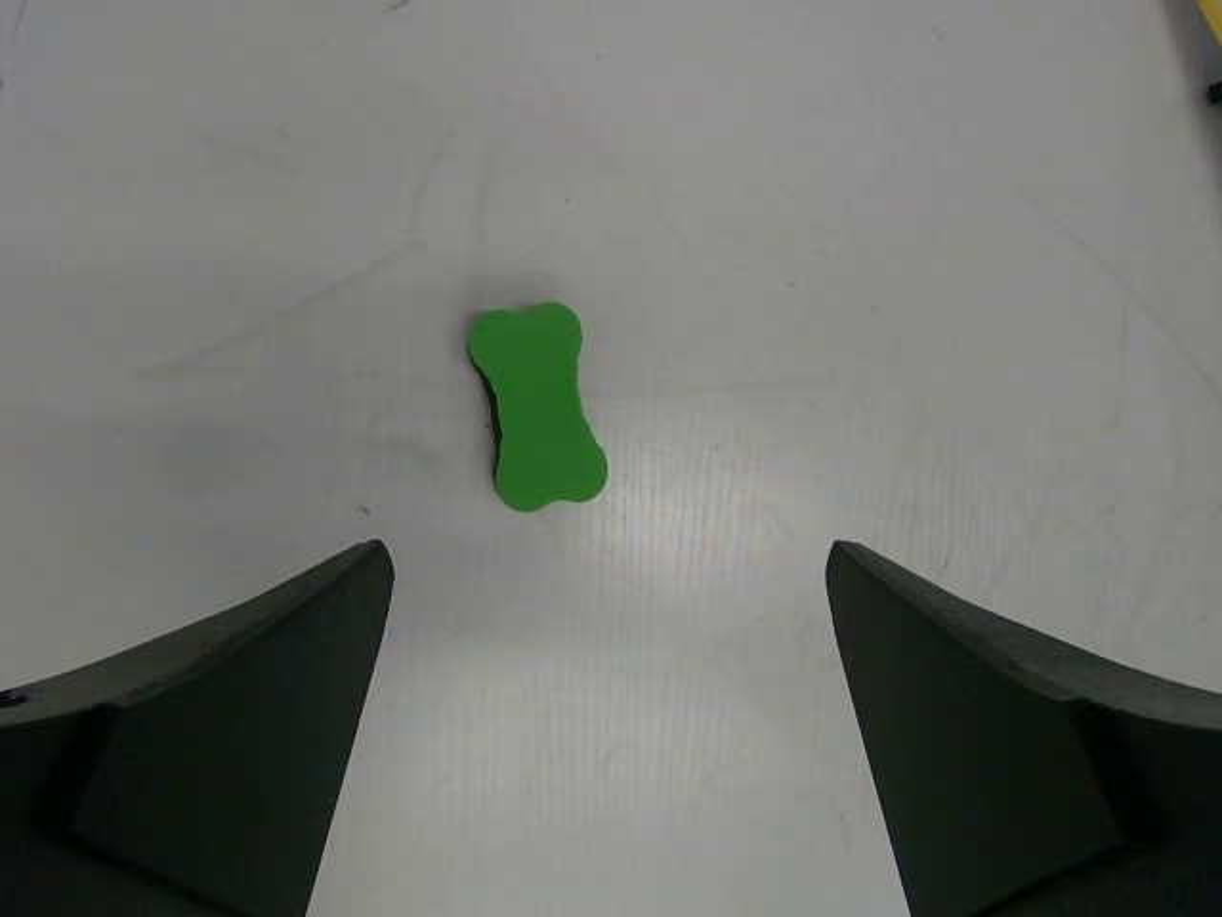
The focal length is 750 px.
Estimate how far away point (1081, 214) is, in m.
0.337
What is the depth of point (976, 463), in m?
0.328
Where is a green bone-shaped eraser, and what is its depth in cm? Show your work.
Pixel: (524, 352)
Edges: (519, 310), (555, 499)
Apparent size = sqrt((555 - 519)^2 + (499 - 310)^2) = 192 px
Real size: about 6.8 cm
Distance from the camera = focal length * real size / apparent size = 750 * 6.8 / 192 = 26.6 cm
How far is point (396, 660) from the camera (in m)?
0.274
